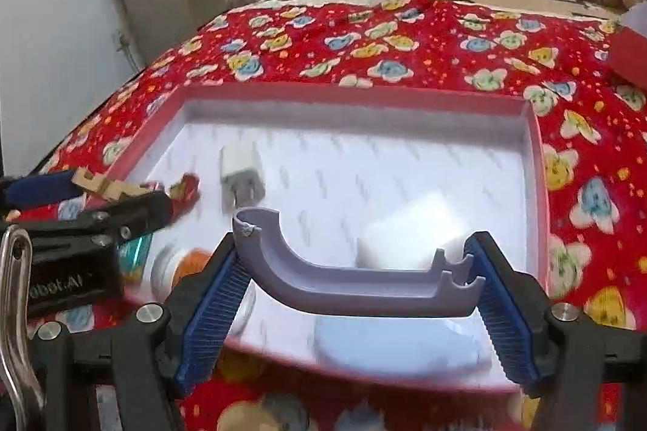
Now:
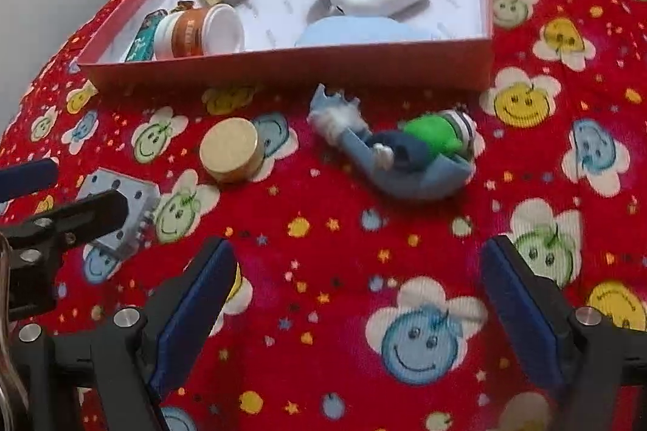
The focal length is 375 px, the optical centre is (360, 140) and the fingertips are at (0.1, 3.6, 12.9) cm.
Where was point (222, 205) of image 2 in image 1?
out of view
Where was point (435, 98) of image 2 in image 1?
[464, 404]
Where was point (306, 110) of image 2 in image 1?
[329, 426]
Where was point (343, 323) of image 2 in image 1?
out of view
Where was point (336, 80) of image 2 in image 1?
[360, 385]
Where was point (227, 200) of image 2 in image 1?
out of view
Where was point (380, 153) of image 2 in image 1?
out of view
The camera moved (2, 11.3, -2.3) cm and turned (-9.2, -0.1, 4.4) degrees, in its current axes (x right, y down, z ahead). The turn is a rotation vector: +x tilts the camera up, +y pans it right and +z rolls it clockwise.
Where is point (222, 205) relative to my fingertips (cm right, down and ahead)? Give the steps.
Same point in image 1: out of view, so can't triangulate
Estimated depth ≈ 16.0 cm
Right of the camera ≈ -6.3 cm
Down from the camera ≈ 2.9 cm
From the fingertips = (right, down, depth) − fingertips = (-6.3, 2.9, 16.0) − (0.1, 3.6, 12.9) = (-6.4, -0.7, 3.1) cm
Is that point where the fingertips would close? no
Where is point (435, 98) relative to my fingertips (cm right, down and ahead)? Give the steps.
Same point in image 1: (464, 404)
Lens distortion: too large to triangulate
Estimated depth ≈ 17.5 cm
Right of the camera = (x − centre x) × depth / focal length = (435 − 360) × 17.5 / 375 = 3.5 cm
Down from the camera = (y − centre y) × depth / focal length = (98 − 140) × 17.5 / 375 = -2.0 cm
From the fingertips = (right, down, depth) − fingertips = (3.5, -2.0, 17.5) − (0.1, 3.6, 12.9) = (3.4, -5.6, 4.6) cm
Is that point where the fingertips would close? no
